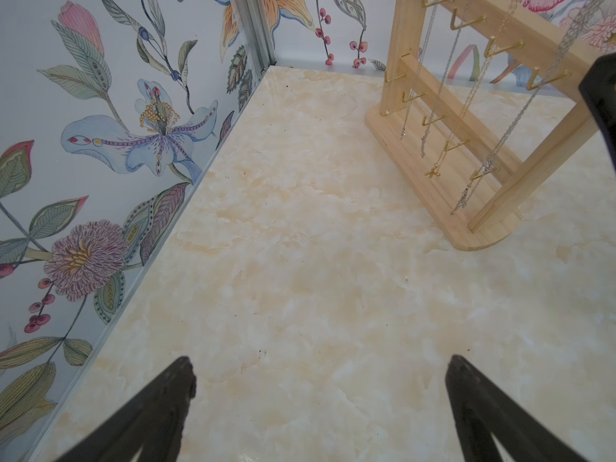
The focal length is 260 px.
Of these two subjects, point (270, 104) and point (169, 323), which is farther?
point (270, 104)

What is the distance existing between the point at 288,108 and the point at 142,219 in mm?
281

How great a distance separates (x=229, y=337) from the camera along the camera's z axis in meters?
0.286

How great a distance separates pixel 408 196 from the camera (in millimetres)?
333

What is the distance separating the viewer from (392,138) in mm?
367

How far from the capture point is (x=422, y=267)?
0.290 m

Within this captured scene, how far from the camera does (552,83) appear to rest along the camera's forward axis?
0.165 meters

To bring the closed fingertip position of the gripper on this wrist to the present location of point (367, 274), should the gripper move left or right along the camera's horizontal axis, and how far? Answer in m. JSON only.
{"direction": "right", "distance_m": 0.064}

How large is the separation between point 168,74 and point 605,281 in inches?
23.34

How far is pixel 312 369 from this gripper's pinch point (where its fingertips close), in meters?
0.184

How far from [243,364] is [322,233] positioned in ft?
0.527

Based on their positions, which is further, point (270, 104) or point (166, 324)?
point (270, 104)

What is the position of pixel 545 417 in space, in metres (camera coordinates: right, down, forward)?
(0.207, 0.152, 0.218)

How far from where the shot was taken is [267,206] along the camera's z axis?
1.164 feet

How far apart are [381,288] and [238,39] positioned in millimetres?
493

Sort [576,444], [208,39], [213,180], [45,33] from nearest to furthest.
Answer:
[576,444] < [45,33] < [213,180] < [208,39]

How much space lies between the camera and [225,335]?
0.941 feet

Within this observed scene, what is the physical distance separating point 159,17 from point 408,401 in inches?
20.54

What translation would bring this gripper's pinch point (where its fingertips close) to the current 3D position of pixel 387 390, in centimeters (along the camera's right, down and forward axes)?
(7.1, 9.3, 14.8)

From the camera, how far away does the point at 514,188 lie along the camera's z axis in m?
0.227

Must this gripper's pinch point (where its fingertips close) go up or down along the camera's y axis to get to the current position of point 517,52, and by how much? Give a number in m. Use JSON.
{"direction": "up", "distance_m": 0.175}

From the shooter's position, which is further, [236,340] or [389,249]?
[389,249]

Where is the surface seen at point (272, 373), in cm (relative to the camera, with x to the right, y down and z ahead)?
(-3.5, 13.3, 26.5)

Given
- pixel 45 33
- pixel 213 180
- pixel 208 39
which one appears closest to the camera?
pixel 45 33

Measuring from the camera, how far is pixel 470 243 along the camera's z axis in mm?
285

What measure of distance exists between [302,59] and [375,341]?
51.1cm

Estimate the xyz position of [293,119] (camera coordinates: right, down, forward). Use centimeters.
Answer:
(-2.2, -17.2, 42.5)
